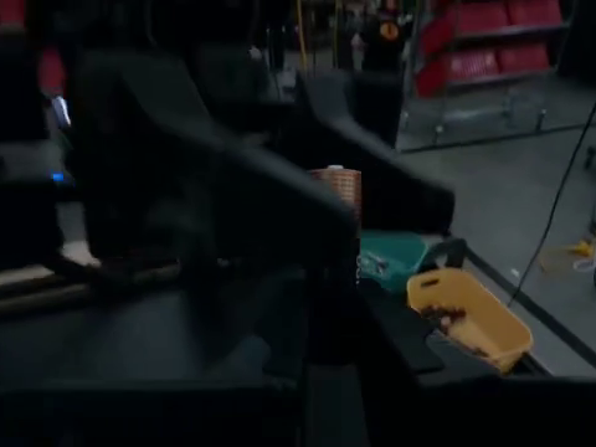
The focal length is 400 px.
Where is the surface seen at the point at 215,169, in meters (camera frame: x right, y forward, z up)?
(-0.020, 0.097, 0.013)

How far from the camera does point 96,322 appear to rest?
1.898ft

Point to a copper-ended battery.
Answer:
[338, 186]

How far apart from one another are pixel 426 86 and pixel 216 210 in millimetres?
3702

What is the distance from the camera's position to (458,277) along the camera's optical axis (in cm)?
59.9

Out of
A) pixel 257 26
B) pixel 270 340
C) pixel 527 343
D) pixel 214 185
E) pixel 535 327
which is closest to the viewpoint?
pixel 270 340

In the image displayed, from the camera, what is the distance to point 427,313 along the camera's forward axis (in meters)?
0.589

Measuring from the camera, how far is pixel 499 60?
3.371 meters

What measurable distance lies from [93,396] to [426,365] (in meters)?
0.047

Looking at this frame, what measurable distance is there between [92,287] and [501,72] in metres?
3.700

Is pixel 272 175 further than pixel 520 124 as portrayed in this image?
No

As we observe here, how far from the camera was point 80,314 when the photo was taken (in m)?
0.590

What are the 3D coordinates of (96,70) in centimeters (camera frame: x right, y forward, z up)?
(-5.4, 10.6, 4.1)

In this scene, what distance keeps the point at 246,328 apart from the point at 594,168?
11.195 feet

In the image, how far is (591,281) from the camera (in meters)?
1.971

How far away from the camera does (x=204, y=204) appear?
10.3 cm

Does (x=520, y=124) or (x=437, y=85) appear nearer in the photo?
(x=437, y=85)

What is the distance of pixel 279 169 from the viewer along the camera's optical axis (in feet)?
0.293
